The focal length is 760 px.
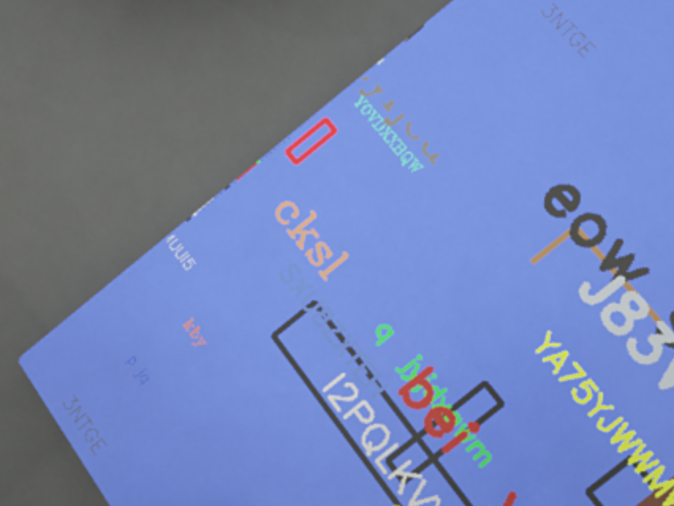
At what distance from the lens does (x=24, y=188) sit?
0.20 m

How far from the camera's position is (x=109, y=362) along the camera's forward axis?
0.17 meters

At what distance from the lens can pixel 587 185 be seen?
0.16 metres

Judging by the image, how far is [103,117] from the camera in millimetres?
197

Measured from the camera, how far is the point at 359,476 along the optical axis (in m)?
0.15

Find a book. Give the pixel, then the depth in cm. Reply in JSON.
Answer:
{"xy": [529, 315], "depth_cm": 15.4}

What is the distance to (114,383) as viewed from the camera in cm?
17.2

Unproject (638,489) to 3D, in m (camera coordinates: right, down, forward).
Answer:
(0.058, 0.046, 0.142)

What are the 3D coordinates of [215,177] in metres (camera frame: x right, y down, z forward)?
(-0.029, -0.018, 0.187)

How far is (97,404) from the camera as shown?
17.2cm

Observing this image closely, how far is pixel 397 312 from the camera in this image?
160 millimetres
